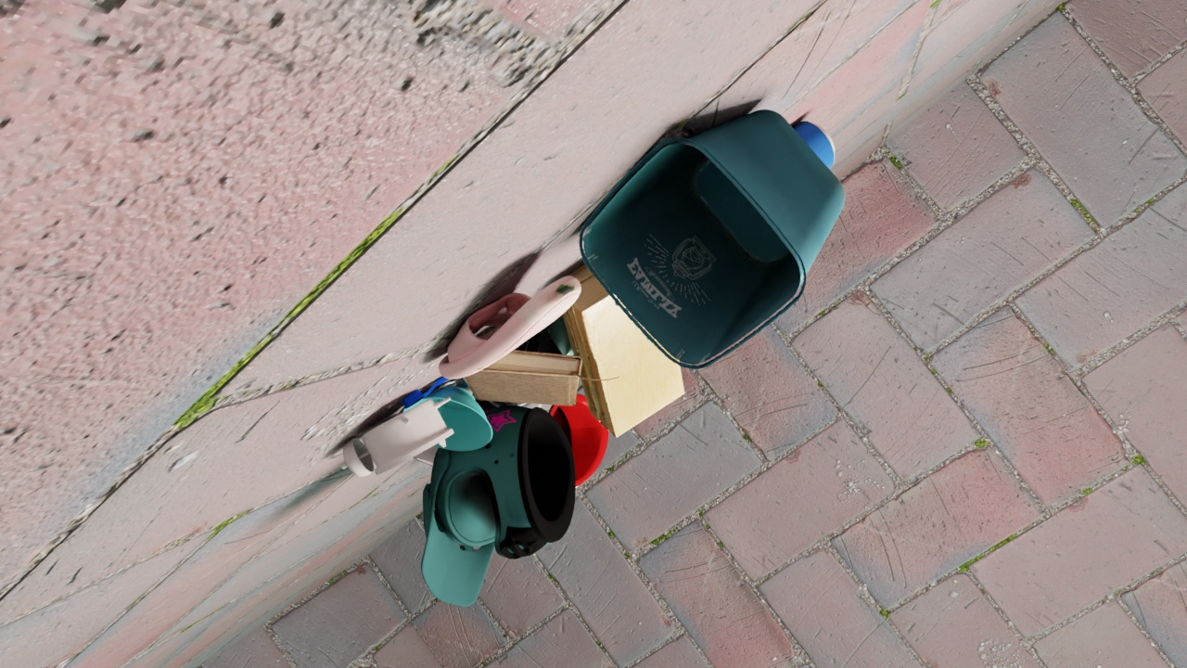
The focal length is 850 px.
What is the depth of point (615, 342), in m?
1.09
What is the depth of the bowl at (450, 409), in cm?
113.4
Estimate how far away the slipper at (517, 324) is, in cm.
90.6
